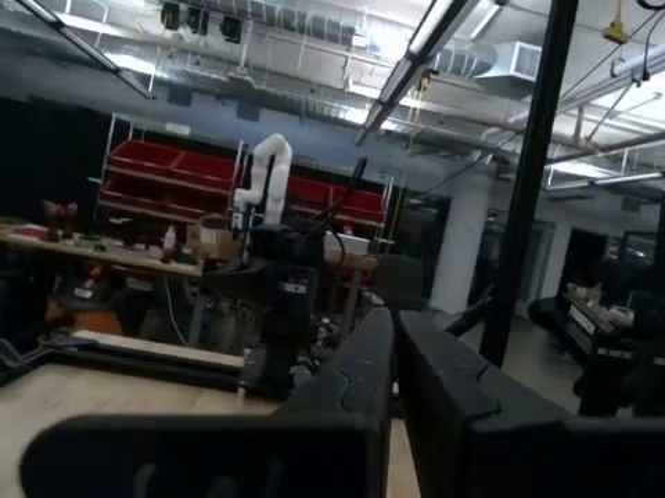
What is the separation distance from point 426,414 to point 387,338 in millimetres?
16

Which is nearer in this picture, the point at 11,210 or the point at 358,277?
the point at 358,277

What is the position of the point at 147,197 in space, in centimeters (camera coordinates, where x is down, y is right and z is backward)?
(-39.3, -139.8, -347.9)

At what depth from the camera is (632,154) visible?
4339 mm

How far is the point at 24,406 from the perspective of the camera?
23.27 inches

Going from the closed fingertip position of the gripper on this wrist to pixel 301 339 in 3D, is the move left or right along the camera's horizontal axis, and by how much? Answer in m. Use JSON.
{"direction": "left", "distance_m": 0.067}

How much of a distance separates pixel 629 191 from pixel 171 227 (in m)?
4.69

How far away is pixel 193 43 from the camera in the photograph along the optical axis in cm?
415.3

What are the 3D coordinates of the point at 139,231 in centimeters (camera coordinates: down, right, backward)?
(-11.5, -129.3, -307.9)

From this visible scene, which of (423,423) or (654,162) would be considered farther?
(654,162)

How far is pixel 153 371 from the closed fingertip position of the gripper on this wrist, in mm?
738

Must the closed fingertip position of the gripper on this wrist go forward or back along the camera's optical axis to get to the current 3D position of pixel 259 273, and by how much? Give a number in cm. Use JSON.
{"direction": "forward", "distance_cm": 47.7}

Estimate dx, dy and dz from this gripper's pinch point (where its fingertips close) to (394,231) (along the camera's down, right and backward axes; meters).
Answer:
(-0.208, 0.660, -4.761)

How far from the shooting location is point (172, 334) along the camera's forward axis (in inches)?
119.40

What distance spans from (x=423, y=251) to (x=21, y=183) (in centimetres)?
366.7

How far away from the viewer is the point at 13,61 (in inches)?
179.33

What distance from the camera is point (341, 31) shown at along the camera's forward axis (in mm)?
3513

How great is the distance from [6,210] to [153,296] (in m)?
1.50

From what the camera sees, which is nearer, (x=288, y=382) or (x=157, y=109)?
(x=288, y=382)

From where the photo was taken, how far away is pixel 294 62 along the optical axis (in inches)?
171.07

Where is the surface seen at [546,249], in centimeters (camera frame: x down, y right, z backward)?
(0.8, 230.7, -469.6)

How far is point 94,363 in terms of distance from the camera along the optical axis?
29.42 inches

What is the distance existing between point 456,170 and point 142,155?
3.21m

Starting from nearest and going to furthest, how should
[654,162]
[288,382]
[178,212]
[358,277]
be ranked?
[288,382] < [358,277] < [178,212] < [654,162]

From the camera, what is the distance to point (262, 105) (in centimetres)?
491.3

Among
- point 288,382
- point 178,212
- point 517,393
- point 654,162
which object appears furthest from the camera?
point 654,162

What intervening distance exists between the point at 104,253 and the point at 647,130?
4.55m
